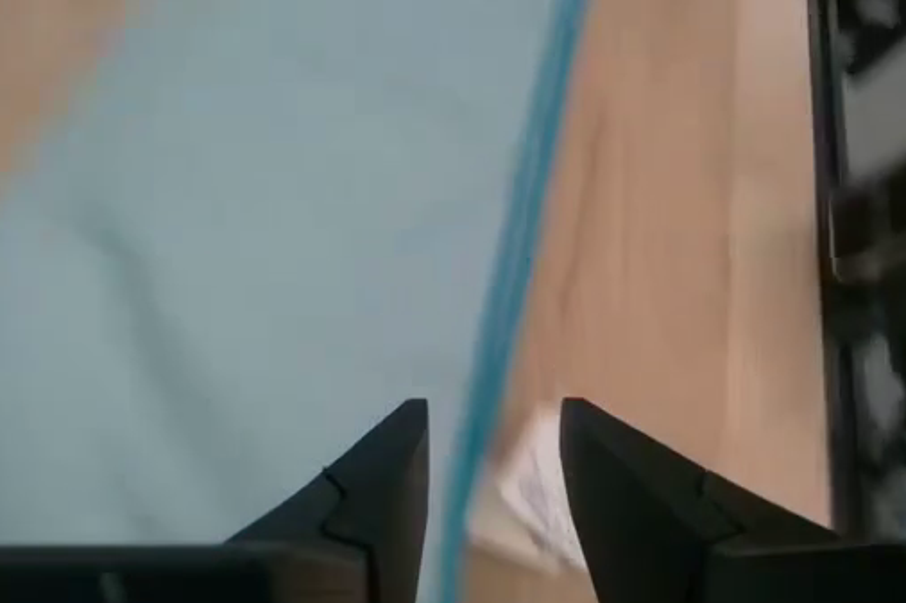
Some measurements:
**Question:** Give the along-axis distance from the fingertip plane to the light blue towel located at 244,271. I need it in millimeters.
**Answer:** 91 mm

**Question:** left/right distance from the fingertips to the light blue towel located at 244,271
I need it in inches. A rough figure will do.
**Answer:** 3 in to the left

